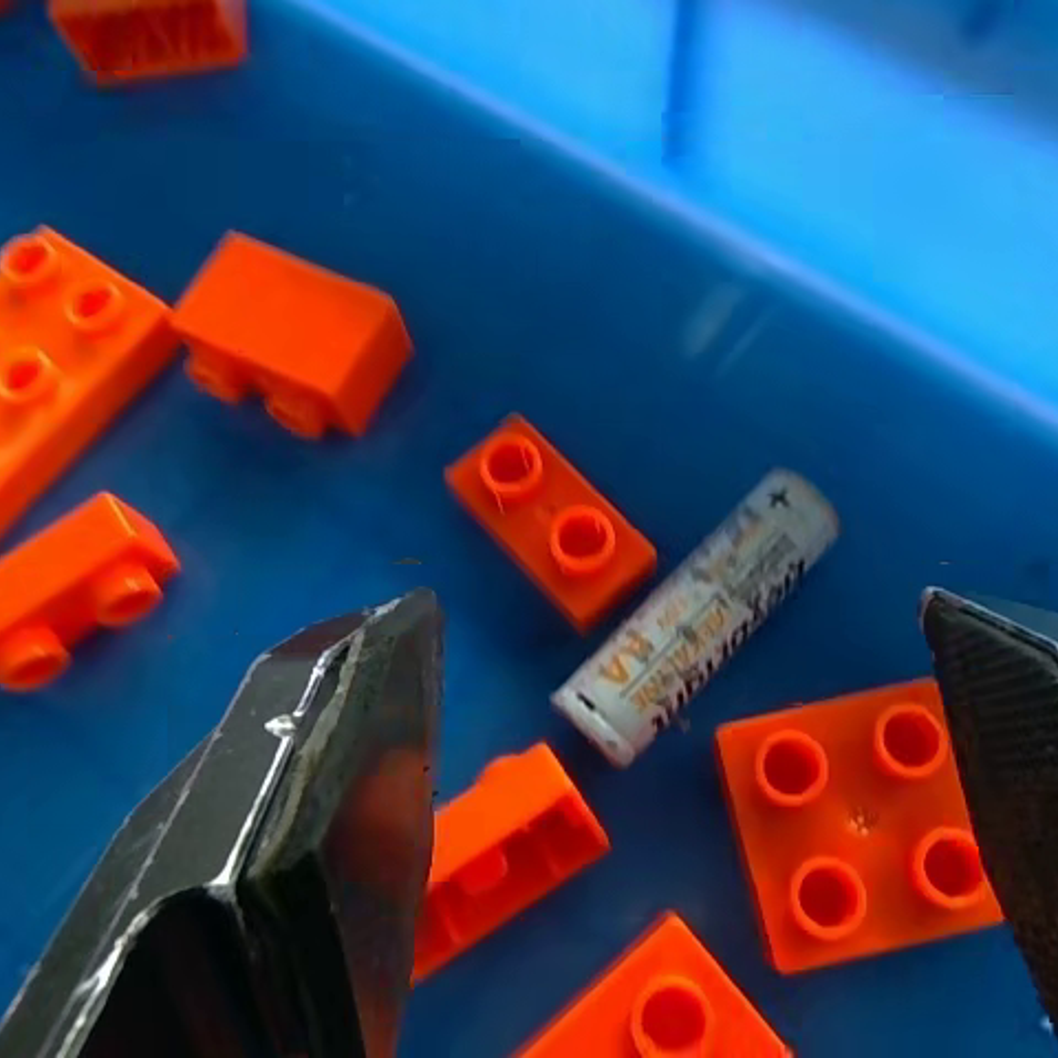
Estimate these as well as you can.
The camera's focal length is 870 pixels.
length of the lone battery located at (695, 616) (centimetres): 5
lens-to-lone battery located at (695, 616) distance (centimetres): 12
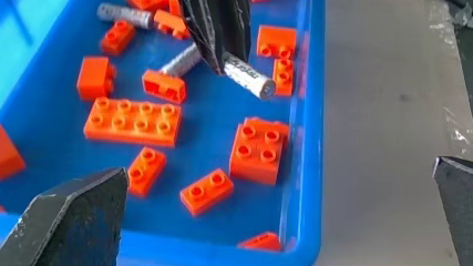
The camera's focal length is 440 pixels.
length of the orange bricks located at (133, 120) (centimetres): 6
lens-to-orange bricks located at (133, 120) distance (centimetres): 29
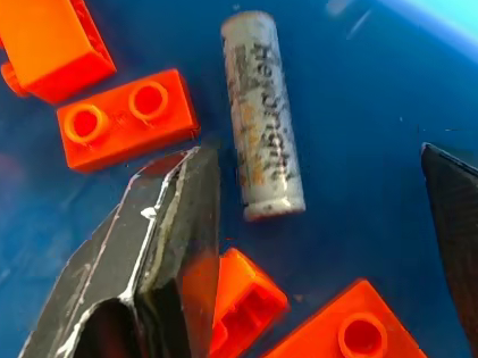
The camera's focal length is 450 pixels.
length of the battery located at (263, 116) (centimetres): 5
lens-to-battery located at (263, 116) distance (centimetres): 10
